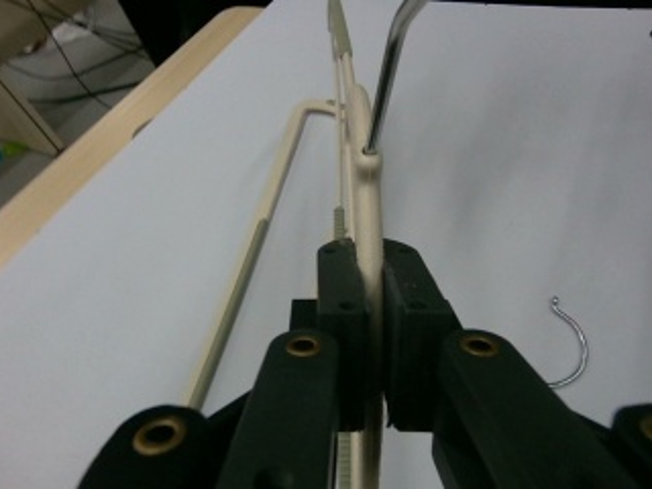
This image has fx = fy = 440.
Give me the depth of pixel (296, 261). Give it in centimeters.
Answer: That's 29.5 centimeters.
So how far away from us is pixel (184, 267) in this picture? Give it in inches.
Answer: 12.2 inches.
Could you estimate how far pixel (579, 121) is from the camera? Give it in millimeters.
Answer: It's roughly 323 millimeters from the lens.
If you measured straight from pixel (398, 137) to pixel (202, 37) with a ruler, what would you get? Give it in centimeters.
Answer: ~34.5 centimeters
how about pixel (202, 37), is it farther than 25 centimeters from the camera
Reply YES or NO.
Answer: YES
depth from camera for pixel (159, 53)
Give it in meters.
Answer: Maybe 1.478 meters.
